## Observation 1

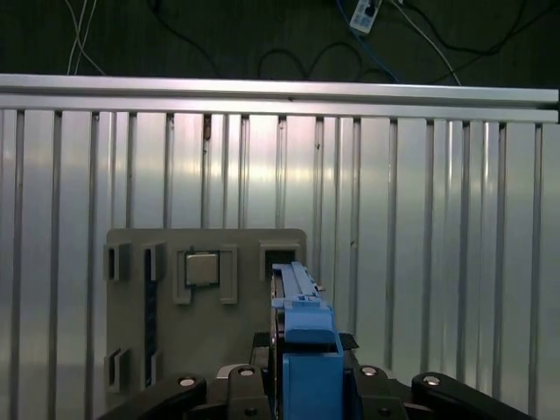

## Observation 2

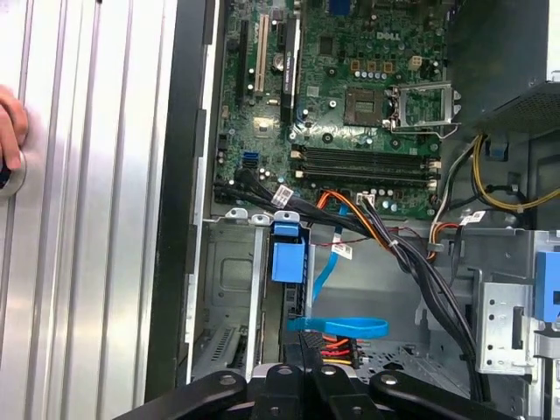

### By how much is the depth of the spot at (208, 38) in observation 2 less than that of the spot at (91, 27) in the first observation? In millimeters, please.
968 millimetres.

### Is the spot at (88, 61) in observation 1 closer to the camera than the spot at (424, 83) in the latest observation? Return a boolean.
False

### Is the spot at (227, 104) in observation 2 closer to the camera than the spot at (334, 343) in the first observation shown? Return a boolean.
False

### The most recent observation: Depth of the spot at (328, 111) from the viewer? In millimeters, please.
383 millimetres.

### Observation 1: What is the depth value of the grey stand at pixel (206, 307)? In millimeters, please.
359 millimetres.

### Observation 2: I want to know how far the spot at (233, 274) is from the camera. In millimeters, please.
389 millimetres.

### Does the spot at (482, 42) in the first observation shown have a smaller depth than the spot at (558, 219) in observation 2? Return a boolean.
False

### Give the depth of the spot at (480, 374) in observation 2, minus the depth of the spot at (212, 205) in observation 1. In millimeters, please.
-118 millimetres.

